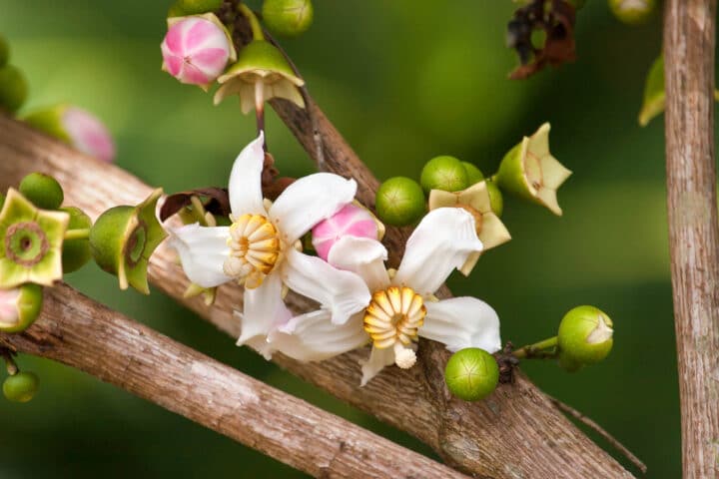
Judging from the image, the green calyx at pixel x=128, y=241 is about 1.7 cm long.
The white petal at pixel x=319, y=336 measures 0.9 cm across.
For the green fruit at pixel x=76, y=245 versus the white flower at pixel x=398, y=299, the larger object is the white flower.
